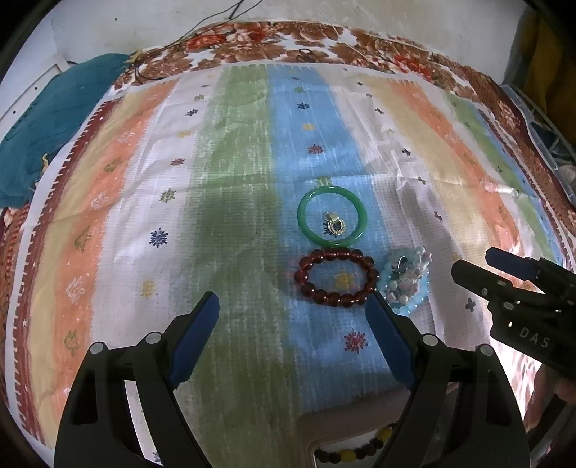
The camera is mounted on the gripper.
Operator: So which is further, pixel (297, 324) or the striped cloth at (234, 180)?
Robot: Farther: the striped cloth at (234, 180)
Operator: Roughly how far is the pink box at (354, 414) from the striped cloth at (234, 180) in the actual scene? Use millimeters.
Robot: ~274 millimeters
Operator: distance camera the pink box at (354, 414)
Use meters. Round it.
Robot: Approximately 0.14 meters.
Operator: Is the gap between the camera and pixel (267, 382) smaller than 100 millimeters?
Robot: No.
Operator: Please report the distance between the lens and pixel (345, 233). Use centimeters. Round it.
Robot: Somewhere near 22 centimeters.
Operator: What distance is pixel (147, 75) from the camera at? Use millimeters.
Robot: I'd estimate 412 millimeters.
